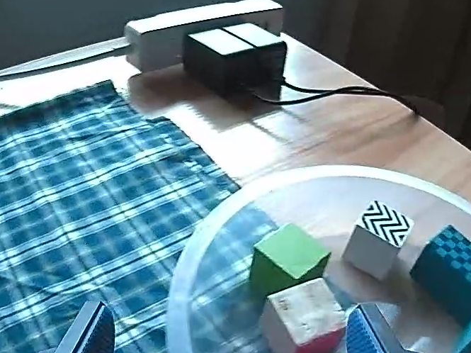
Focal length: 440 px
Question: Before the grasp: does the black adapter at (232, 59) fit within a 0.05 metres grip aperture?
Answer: no

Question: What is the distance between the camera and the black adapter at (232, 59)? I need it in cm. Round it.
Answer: 37 centimetres

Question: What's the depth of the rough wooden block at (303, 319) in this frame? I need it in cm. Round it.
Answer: 19 centimetres

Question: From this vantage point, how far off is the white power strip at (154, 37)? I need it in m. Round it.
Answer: 0.38 metres

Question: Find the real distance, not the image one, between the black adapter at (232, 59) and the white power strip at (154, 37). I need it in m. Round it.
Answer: 0.08 metres

